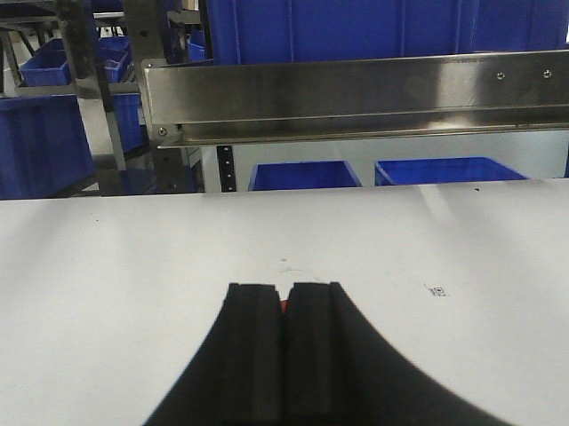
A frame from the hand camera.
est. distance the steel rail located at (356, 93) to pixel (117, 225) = 34.4 cm
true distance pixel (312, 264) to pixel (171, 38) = 43.0 cm
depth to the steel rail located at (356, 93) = 55.2 cm
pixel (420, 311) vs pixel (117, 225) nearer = pixel (420, 311)
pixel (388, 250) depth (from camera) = 48.8 cm
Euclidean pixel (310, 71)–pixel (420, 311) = 30.9 cm
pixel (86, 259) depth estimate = 49.7 cm
